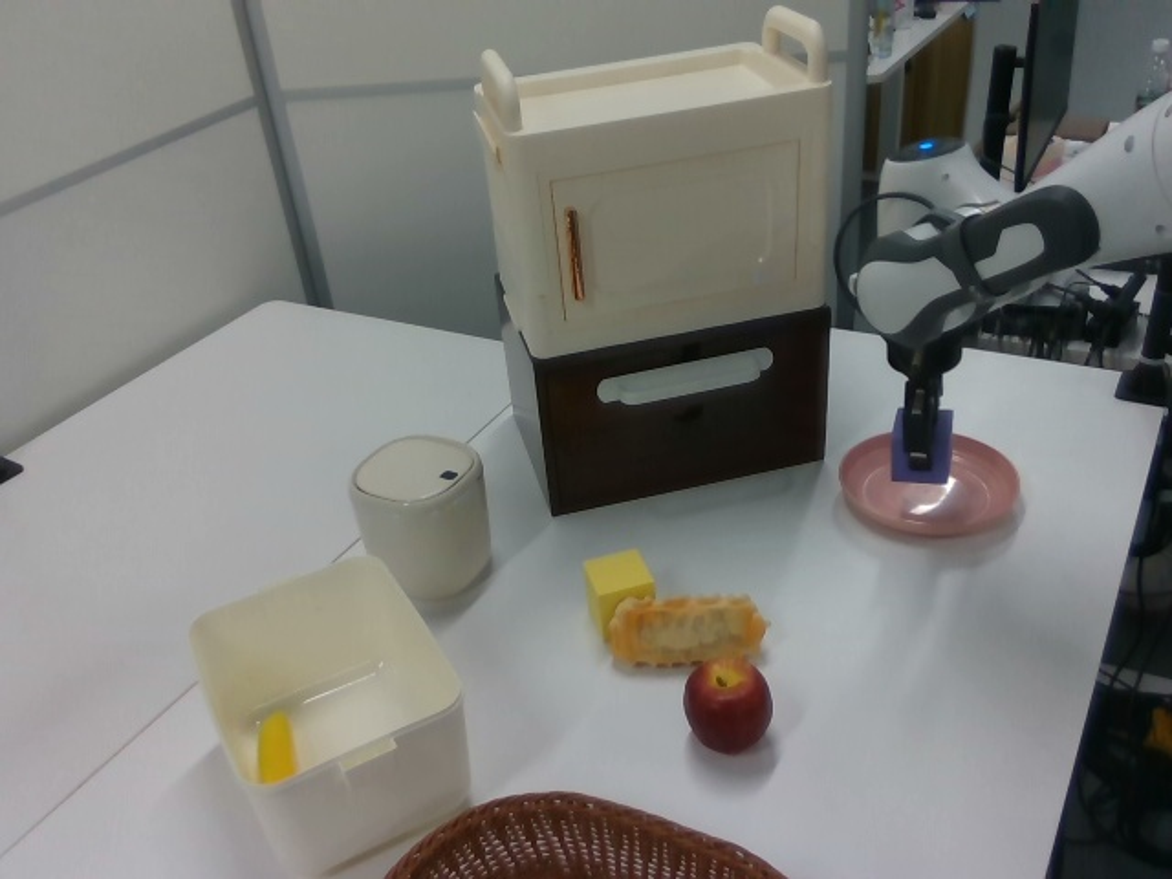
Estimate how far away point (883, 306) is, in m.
0.966
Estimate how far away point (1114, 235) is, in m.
0.789
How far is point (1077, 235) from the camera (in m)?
0.795
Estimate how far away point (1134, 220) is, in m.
0.775
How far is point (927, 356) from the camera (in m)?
1.124
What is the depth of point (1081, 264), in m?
0.819
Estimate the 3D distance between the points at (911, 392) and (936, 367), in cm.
3.8
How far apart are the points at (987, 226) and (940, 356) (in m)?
0.286
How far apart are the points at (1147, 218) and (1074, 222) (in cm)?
4.7
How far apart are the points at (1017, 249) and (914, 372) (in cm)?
31.2
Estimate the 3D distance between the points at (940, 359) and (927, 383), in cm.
2.9
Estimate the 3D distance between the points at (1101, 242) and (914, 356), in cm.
33.9
